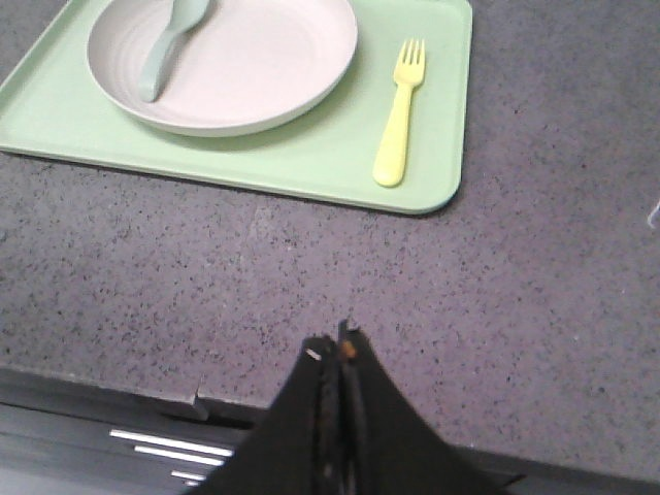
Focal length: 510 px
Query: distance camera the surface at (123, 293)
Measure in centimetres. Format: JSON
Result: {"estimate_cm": 33.0}
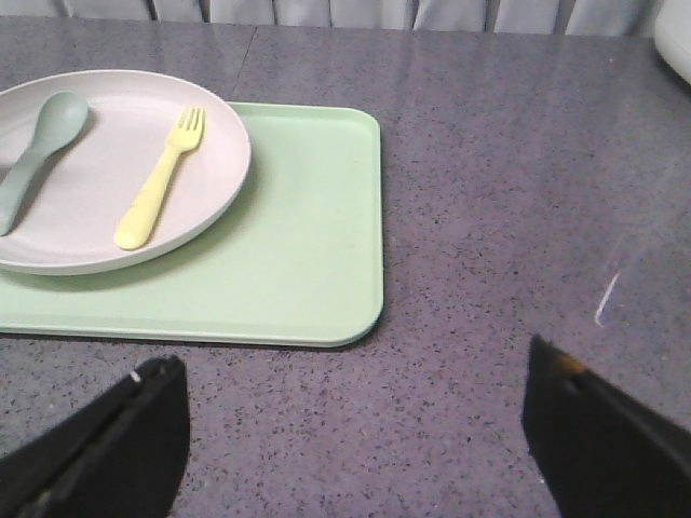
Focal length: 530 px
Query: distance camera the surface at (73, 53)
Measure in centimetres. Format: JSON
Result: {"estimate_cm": 59.1}
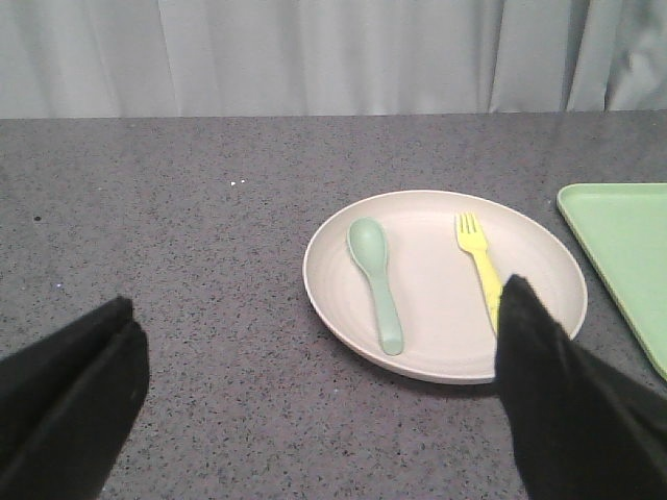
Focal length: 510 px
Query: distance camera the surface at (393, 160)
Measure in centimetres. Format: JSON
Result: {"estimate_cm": 62.5}
